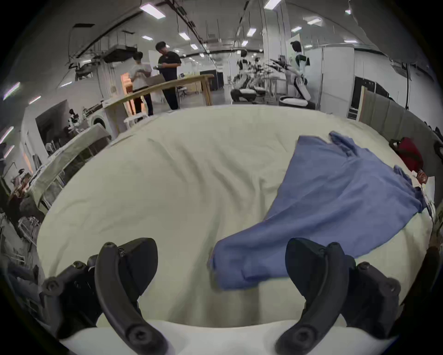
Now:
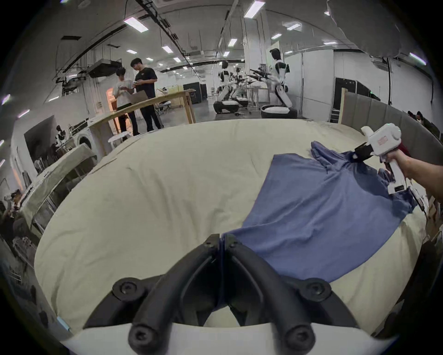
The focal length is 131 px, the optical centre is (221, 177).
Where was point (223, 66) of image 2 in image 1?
[242, 55]
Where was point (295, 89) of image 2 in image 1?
[314, 83]
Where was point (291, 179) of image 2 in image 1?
[317, 159]
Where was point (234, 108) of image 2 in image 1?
[252, 97]
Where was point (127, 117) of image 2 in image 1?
[142, 101]
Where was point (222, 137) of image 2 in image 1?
[245, 118]
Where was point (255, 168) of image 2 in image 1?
[282, 145]
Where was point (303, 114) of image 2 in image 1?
[321, 109]
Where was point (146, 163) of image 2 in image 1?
[168, 136]
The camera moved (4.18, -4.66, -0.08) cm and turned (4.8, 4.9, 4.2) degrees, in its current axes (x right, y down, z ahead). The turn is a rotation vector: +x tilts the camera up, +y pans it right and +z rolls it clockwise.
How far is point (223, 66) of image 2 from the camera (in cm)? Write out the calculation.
Match in image 1: (242, 55)
Lens distortion: too large to triangulate
Estimated depth ~ 273.3 cm
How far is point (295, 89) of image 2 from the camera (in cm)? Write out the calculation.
Match in image 1: (314, 83)
Lens distortion: too large to triangulate
Estimated depth ~ 259.6 cm
